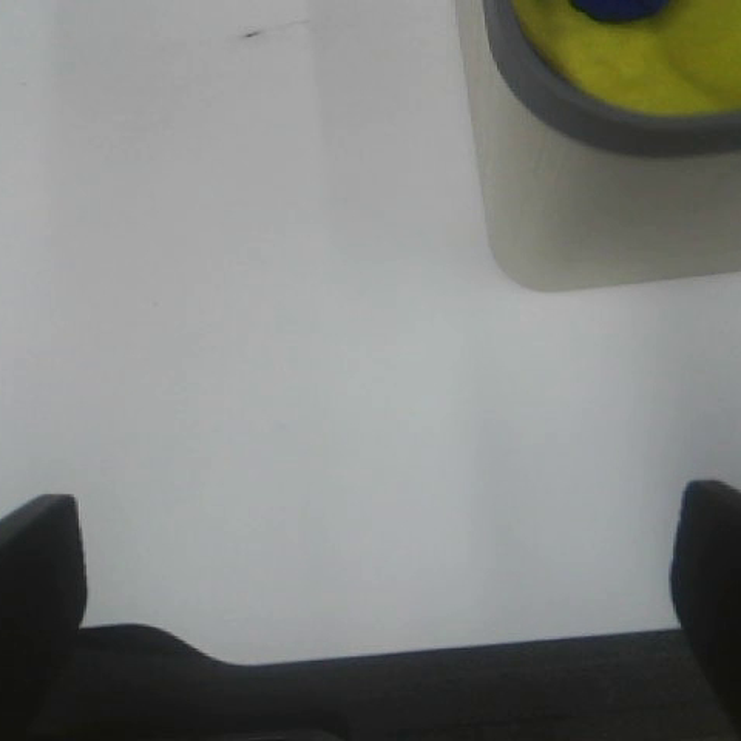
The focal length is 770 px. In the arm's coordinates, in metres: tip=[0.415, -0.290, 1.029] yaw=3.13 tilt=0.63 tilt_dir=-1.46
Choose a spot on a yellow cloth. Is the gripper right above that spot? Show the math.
Yellow cloth: at (697, 56)
Where the gripper would land: (409, 547)
Error right in the picture ≈ 0.145 m
Error up in the picture ≈ 0.232 m
Picture right, in the arm's axes = (cos(yaw), sin(yaw)) = (cos(3.13), sin(3.13)) = (-1.000, 0.012)
Picture up, in the arm's axes = (-sin(yaw), cos(yaw)) = (-0.012, -1.000)
Move = error right × picture right + error up × picture up = 0.145 × (-1.000, 0.012) + 0.232 × (-0.012, -1.000) = (-0.148, -0.230) m
New position = tip + move = (0.415, -0.290) + (-0.148, -0.230) = (0.267, -0.520) m
Length of the move = √((-0.148)² + (-0.230)²) = 0.274 m
Lined up (within 0.02 m)? 0.274 ≥ 0.02, so no
